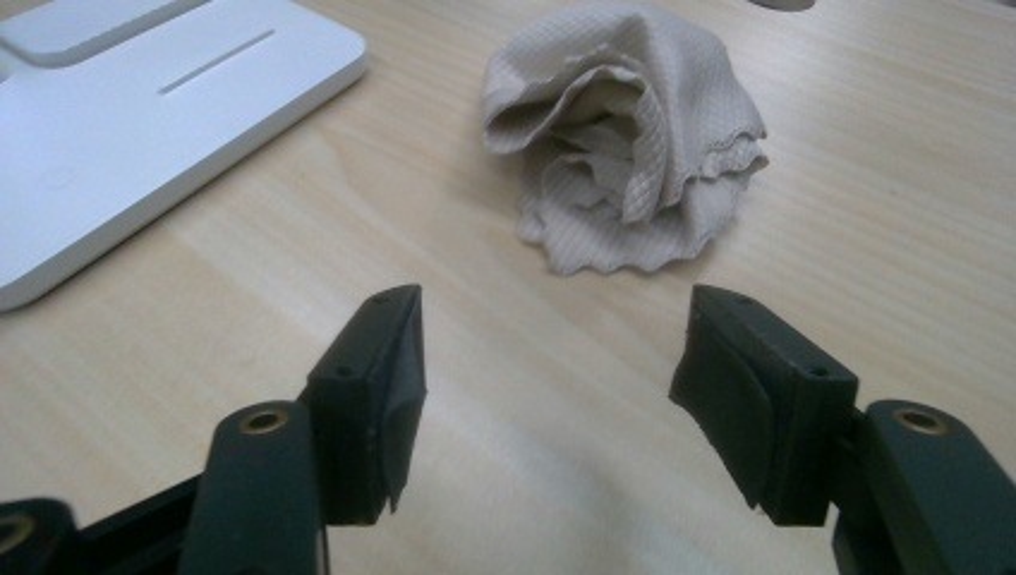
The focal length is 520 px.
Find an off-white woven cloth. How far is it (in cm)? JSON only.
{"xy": [619, 101], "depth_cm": 17.6}
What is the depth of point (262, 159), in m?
0.20
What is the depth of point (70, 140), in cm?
17.8
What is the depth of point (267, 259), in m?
0.17
